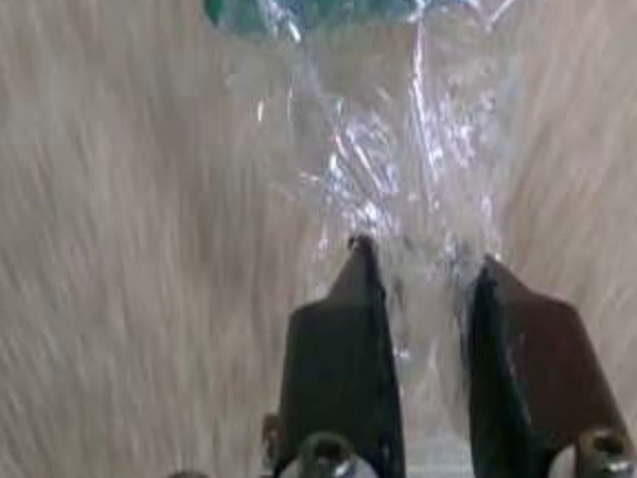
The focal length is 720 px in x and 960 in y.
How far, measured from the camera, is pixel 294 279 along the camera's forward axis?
0.19 m

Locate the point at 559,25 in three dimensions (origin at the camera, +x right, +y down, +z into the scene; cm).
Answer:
(7.1, -4.7, 20.9)

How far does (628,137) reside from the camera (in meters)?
0.20

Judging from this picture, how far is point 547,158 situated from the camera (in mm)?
197

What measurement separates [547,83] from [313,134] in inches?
4.20

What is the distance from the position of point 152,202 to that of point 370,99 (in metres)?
0.10

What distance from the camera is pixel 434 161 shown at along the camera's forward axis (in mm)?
122

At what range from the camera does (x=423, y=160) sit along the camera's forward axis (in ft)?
0.40

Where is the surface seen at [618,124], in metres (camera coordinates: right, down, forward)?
(0.085, -0.024, 0.198)

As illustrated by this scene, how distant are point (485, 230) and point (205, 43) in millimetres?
122

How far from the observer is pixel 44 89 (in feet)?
0.72

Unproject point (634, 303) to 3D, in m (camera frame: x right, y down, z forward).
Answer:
(0.083, 0.013, 0.183)

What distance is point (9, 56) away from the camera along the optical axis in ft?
0.74

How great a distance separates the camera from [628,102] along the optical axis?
7.86 inches

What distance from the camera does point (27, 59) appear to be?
8.82 inches

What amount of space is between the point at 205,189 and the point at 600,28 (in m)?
0.12
